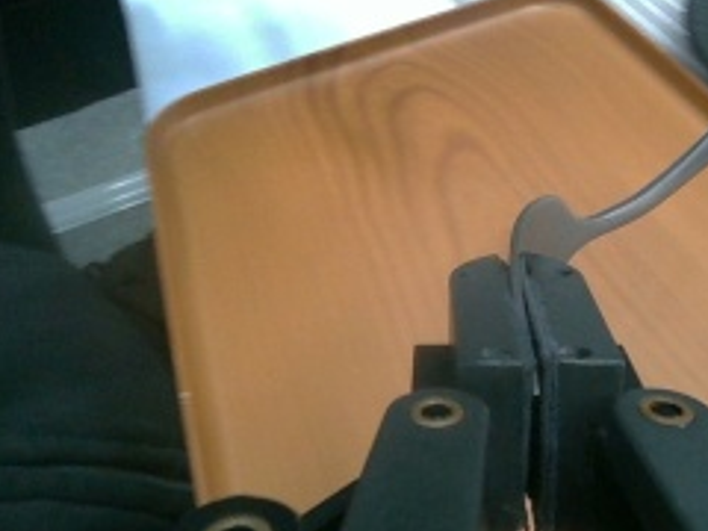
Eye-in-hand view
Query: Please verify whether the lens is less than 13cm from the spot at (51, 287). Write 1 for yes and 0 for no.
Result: 0
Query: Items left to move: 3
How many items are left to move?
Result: 3 items
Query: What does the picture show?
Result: A black gripper holds a grey metal utensil over a tray with a wood-grain surface, with dark fabric at the left.
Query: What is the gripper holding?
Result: It is holding a grey metal utensil that looks like a spoon or fork.
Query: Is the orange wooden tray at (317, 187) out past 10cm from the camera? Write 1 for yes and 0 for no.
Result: 1
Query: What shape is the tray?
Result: Rectangular with rounded corners
